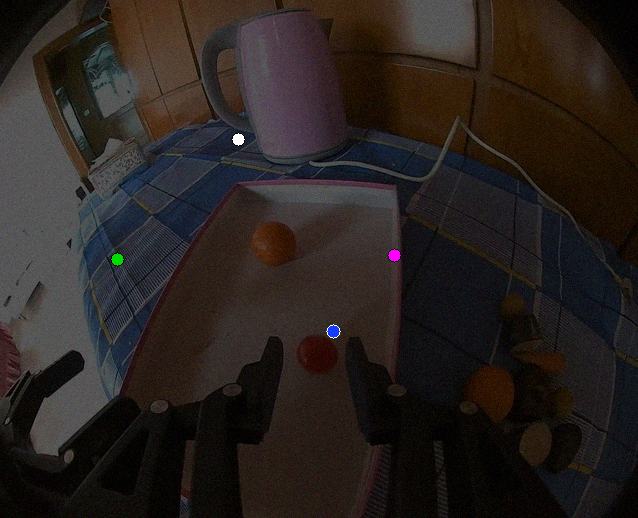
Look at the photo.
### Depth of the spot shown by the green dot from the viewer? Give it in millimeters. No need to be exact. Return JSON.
{"value_mm": 274}

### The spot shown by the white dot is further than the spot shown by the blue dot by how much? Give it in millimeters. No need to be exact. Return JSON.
{"value_mm": 276}

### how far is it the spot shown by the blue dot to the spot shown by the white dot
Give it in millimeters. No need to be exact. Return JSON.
{"value_mm": 471}

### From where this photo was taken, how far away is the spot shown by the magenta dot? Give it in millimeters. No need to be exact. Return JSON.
{"value_mm": 182}

